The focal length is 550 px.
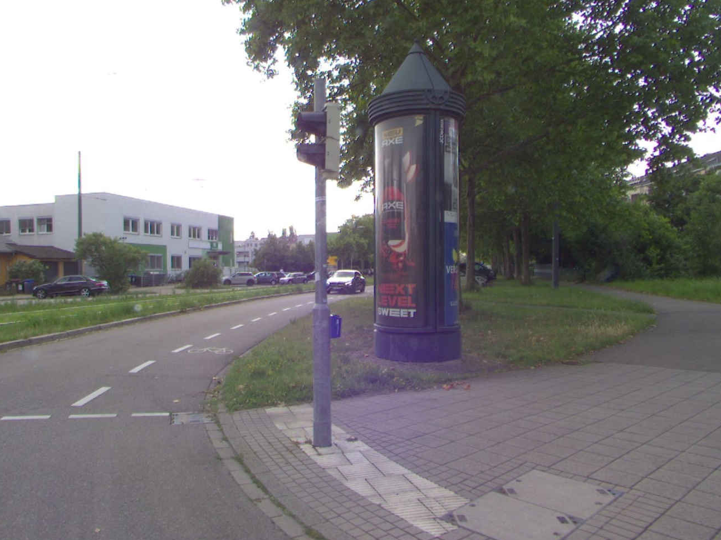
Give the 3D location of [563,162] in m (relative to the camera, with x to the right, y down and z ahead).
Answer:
(8.19, -4.24, 23.30)

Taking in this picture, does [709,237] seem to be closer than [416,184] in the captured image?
No

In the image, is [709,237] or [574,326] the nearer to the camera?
[574,326]

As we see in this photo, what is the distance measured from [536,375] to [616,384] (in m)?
1.15

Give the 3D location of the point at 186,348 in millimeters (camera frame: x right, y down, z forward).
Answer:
(-3482, 1516, 10596)

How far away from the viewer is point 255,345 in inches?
453

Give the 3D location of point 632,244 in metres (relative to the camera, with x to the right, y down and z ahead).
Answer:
(19.81, -1.79, 42.35)

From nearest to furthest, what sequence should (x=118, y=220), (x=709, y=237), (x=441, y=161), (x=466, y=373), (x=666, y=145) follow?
(x=466, y=373) < (x=441, y=161) < (x=666, y=145) < (x=709, y=237) < (x=118, y=220)

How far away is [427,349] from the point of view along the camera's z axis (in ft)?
30.1

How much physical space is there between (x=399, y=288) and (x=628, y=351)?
5.25 m

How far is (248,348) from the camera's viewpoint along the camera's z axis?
36.3 ft

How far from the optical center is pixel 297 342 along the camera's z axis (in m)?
10.9

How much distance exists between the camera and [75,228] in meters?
53.9

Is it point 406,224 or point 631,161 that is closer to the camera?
point 406,224

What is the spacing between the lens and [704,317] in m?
17.7

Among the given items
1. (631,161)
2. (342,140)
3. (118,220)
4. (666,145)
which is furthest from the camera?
(118,220)

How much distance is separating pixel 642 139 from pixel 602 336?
6.17 m

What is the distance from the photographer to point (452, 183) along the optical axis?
31.1ft

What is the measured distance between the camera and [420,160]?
363 inches

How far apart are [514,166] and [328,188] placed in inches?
680

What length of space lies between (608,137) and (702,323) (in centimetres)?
635

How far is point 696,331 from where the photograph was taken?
47.9 feet

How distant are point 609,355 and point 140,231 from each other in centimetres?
5621
